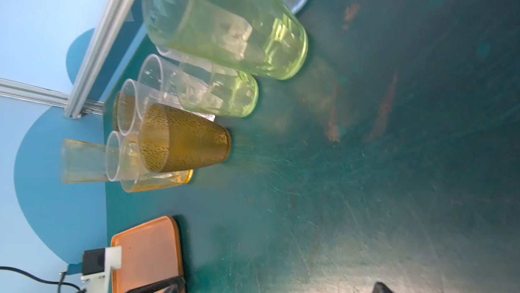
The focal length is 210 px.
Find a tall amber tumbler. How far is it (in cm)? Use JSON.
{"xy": [182, 140], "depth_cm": 24.1}
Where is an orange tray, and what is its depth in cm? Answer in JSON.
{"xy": [152, 262], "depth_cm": 44.9}
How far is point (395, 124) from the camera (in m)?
0.180
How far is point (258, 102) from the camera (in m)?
0.283
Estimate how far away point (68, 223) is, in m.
0.649
